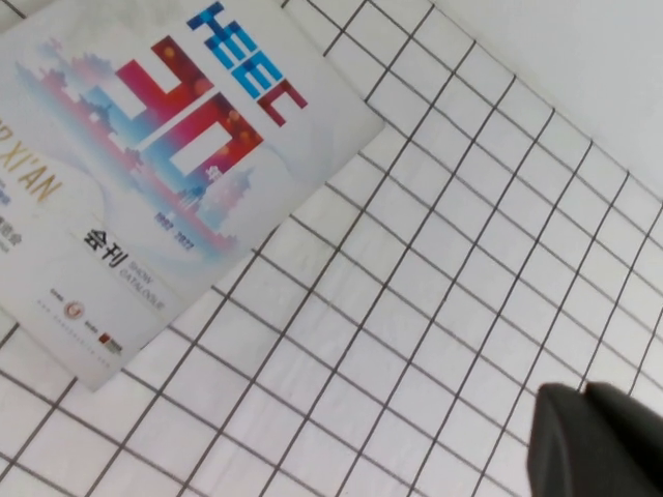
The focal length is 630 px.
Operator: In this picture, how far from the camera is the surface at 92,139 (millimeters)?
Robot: 410 millimeters
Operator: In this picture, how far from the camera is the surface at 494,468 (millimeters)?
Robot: 495 millimeters
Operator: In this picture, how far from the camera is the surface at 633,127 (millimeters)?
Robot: 539 millimeters
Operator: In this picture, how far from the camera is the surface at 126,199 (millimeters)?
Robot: 413 millimeters
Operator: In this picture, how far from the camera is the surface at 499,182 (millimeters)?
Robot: 534 millimeters
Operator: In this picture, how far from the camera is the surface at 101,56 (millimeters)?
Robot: 419 millimeters
